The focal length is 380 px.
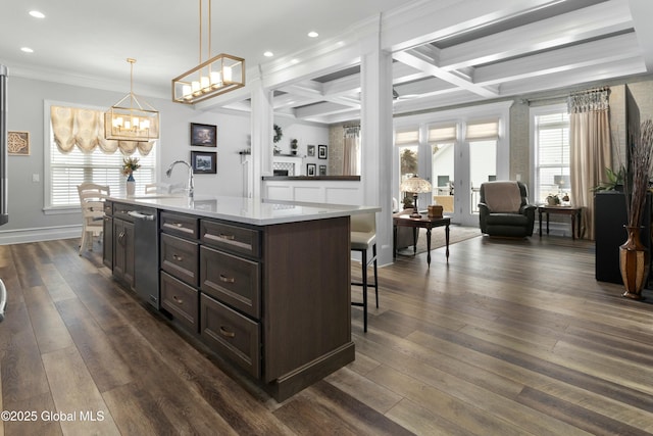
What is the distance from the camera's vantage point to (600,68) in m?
5.98

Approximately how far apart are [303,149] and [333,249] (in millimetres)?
8597

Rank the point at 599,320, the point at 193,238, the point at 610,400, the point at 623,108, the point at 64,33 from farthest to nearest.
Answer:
the point at 623,108, the point at 64,33, the point at 599,320, the point at 193,238, the point at 610,400

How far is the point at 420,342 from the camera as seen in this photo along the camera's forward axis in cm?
238

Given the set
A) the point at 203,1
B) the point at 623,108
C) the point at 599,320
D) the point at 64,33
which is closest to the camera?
the point at 599,320

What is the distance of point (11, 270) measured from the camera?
14.0 ft

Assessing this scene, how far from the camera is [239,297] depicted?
186cm

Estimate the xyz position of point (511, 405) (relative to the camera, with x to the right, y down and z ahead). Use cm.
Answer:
(83, 84, 170)

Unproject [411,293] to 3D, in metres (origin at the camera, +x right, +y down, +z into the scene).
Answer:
(0.76, 0.68, 3.41)

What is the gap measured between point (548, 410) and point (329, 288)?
1.12 m

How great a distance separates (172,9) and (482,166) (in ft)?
21.2

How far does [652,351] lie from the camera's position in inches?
87.8

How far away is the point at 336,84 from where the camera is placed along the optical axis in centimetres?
712

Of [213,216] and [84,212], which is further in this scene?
[84,212]

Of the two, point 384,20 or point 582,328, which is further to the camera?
point 384,20

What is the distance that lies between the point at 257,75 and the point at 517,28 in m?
3.86

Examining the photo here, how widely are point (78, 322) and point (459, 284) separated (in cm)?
325

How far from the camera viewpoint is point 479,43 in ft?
16.8

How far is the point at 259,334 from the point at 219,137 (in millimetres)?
7436

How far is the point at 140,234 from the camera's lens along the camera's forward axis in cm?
300

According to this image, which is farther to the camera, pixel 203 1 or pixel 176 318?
pixel 203 1

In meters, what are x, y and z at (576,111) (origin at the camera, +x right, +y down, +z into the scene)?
(4.35, -1.84, 6.61)

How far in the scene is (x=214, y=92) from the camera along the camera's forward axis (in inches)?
154
